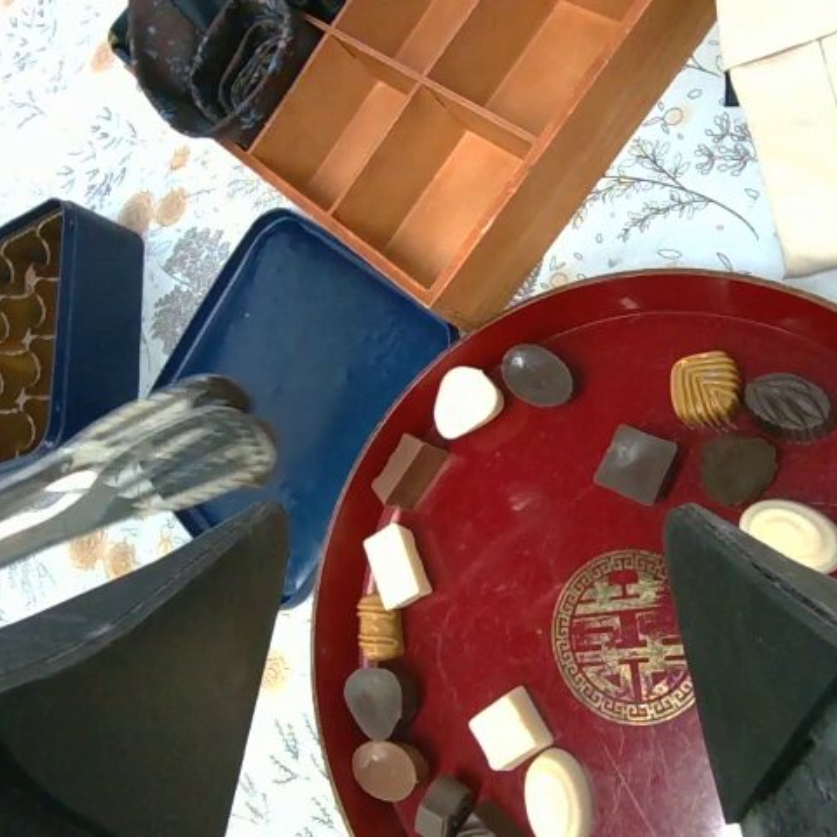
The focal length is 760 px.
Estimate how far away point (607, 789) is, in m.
0.302
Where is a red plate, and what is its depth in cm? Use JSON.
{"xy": [541, 548], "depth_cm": 33.8}
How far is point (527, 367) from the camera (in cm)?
33.5
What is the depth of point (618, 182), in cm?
36.2
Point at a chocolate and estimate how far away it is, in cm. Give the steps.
Pixel: (794, 410)
Opposite edges: (744, 389), (836, 424)
Size in pixels = sqrt((836 - 744)**2 + (424 - 389)**2) = 98 px
Actual size ~ 3.5 cm
Distance from the camera = focal length * actual size / size in pixels = 760 * 3.5 / 98 = 27.1 cm
